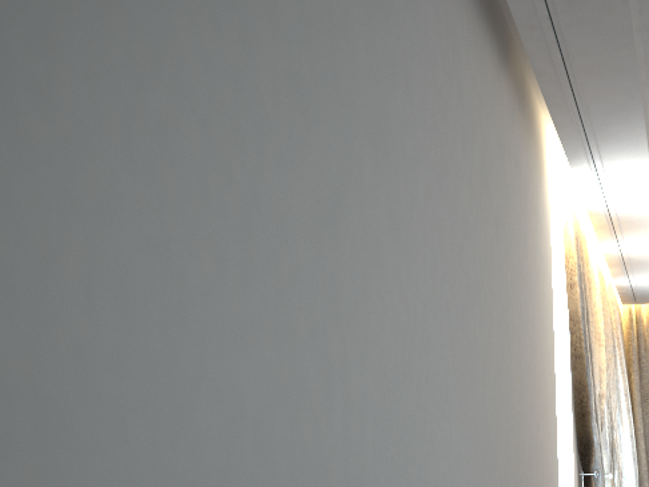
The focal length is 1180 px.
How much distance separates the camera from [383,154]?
4672mm

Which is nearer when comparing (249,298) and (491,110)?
(249,298)

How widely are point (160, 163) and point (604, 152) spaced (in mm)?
7606

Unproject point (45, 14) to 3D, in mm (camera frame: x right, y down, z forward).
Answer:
(-510, -418, 2260)

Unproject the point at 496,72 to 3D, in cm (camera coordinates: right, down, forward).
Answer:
(112, -111, 776)

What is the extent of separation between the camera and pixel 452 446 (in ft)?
18.5

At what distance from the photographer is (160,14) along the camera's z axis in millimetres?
2749

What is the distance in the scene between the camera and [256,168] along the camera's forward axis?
129 inches

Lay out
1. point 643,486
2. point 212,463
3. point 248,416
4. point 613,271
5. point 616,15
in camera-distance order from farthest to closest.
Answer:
point 643,486 → point 613,271 → point 616,15 → point 248,416 → point 212,463

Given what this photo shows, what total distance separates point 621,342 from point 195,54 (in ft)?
46.1

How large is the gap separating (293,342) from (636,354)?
587 inches

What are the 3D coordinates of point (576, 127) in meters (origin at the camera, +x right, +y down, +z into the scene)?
(1.94, -0.89, 9.09)

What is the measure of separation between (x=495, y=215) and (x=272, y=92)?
4103 millimetres

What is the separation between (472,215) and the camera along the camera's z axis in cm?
656

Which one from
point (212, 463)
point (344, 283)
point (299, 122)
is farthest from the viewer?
point (344, 283)

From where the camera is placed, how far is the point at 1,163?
2.07 m

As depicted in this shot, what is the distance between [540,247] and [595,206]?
2202 millimetres

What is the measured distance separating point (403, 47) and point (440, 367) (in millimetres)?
1468

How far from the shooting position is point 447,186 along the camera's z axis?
5903mm

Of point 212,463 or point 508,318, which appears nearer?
point 212,463

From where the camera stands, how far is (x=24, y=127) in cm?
215

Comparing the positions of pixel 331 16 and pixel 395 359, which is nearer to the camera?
pixel 331 16

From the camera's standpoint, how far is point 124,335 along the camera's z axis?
2.45 metres
